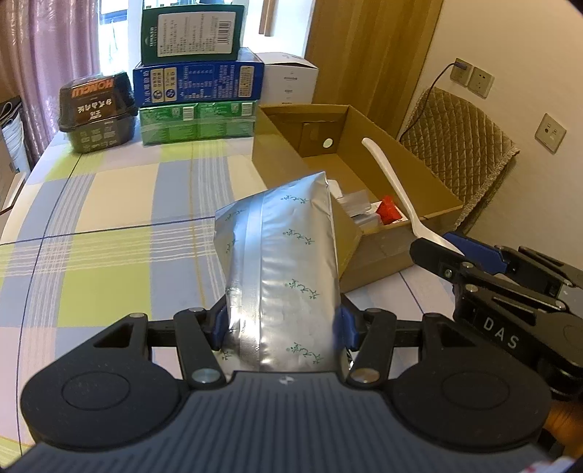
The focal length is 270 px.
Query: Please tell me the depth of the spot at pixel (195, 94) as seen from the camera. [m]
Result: 0.501 m, roughly.
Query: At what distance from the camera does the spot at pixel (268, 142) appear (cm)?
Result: It's about 44.0 cm away.
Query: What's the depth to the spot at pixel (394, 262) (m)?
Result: It's roughly 0.360 m from the lens.
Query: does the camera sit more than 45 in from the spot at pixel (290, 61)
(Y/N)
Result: N
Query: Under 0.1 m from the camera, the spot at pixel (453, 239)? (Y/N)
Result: N
